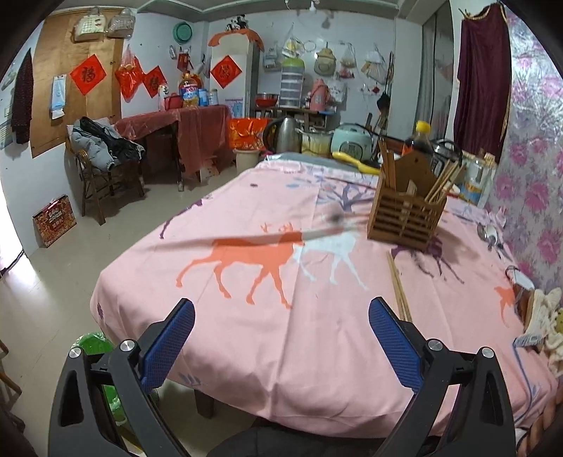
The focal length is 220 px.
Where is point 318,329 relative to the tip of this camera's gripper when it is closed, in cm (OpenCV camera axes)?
(4.5, 7.8, 12.3)

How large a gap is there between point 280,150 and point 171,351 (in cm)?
115.5

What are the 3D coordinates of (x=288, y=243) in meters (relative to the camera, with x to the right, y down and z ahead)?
(0.010, 0.007, 0.398)

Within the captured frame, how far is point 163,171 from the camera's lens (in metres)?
2.264

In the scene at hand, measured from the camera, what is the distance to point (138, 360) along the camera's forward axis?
0.060 metres

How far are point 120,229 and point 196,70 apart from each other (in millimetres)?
2396

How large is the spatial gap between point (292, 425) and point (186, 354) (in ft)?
0.500

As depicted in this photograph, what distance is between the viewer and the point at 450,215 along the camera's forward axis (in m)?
0.584

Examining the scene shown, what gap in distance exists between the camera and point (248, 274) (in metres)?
0.327

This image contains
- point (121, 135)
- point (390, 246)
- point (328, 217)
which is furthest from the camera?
point (121, 135)

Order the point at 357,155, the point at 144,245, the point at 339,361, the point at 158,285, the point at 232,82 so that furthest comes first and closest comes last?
the point at 232,82 → the point at 357,155 → the point at 144,245 → the point at 158,285 → the point at 339,361

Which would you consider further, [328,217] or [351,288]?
[328,217]

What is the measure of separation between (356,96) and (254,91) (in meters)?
1.237

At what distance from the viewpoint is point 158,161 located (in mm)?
2149

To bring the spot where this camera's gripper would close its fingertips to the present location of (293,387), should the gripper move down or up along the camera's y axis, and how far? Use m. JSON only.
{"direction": "down", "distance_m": 0.120}

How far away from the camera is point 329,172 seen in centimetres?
72.7

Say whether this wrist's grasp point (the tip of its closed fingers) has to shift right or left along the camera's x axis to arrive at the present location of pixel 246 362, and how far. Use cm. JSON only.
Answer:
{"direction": "left", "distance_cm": 4.0}

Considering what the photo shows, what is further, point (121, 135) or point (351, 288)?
point (121, 135)

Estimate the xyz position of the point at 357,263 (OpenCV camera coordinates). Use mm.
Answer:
(132, 42, 365)

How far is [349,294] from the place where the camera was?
0.305 m

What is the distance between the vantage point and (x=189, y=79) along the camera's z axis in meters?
1.371

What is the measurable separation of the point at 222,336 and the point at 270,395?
0.294 ft

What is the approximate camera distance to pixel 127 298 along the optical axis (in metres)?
0.255

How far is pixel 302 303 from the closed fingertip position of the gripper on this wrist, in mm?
167

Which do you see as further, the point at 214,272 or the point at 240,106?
the point at 240,106

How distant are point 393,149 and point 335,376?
1041 millimetres

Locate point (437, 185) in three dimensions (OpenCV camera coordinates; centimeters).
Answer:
(33.3, -11.7, 36.7)
